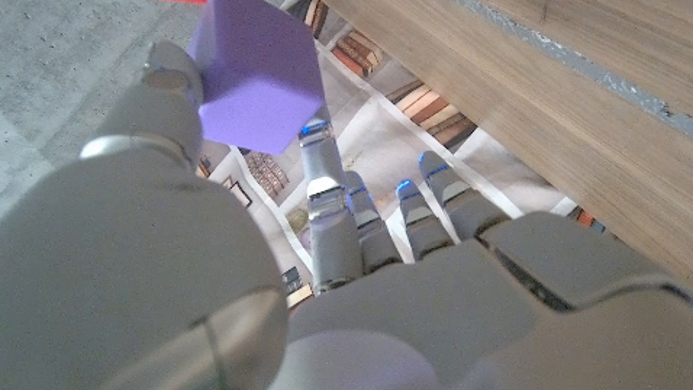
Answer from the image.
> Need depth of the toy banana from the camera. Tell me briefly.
I don't see any toy banana in this image.
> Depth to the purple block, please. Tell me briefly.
11.9 cm.
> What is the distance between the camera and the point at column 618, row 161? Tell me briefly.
The camera is 30.0 cm from the point at column 618, row 161.
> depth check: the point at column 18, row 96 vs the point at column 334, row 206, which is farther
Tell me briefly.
That would be the point at column 18, row 96.
